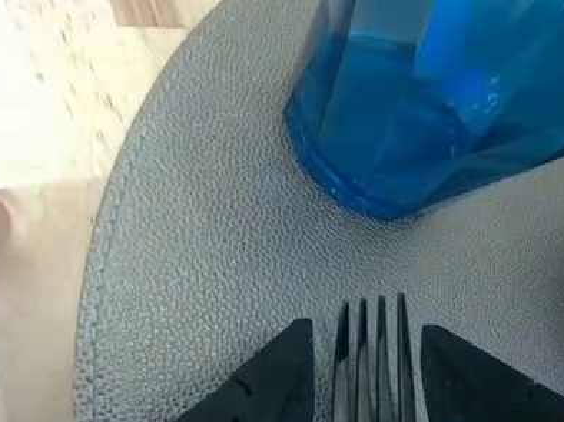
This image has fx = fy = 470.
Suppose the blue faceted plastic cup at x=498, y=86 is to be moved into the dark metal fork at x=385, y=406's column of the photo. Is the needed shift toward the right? no
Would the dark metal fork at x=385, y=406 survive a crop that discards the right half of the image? no
